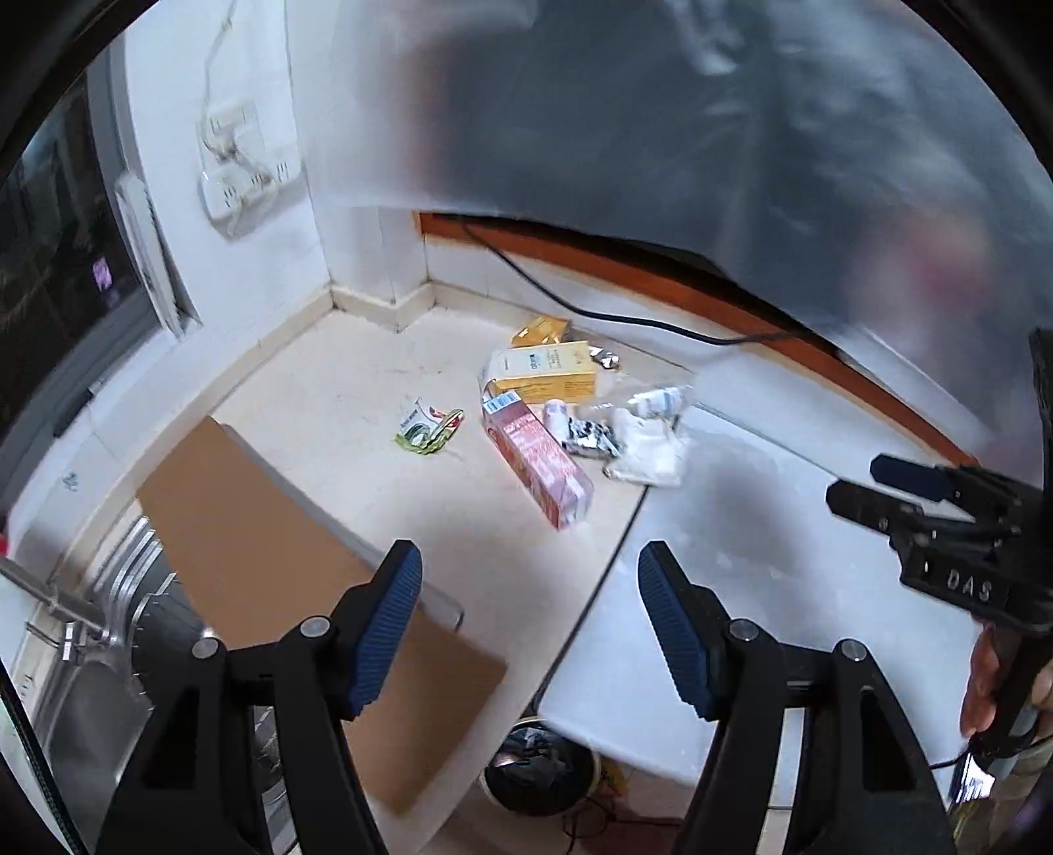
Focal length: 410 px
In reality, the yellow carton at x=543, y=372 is 6.6 cm wide.
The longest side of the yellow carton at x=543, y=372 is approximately 12.2 cm.
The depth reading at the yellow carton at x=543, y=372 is 44.0 cm.
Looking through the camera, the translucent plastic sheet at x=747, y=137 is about 20.7 cm away.
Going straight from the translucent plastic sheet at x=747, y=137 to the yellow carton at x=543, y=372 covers 31.8 cm.
